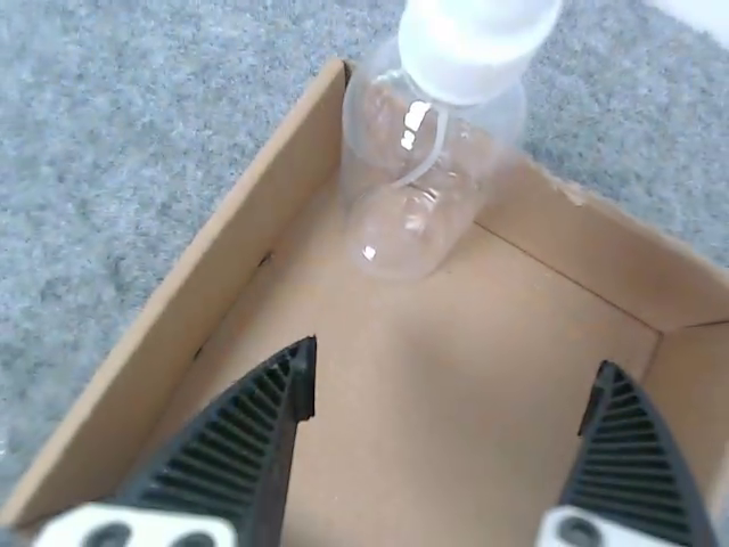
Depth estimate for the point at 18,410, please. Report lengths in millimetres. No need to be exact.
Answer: 174 mm.
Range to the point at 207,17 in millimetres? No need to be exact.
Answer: 228 mm.
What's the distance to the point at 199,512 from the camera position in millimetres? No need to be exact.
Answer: 78 mm.
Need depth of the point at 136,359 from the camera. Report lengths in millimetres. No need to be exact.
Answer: 138 mm.
